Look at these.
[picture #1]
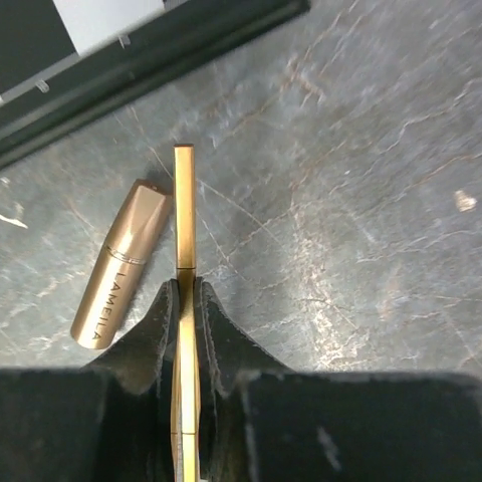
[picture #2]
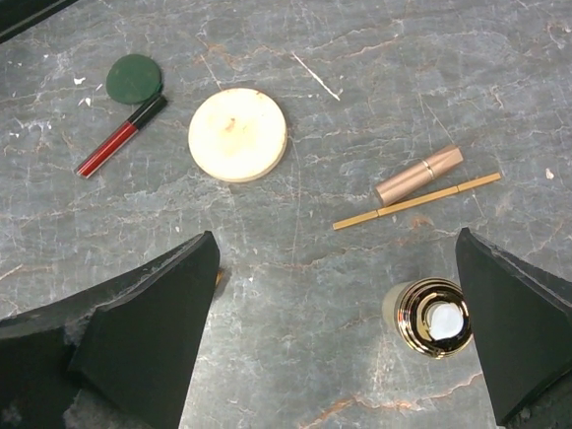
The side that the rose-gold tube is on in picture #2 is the right.
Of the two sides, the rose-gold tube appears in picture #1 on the left.
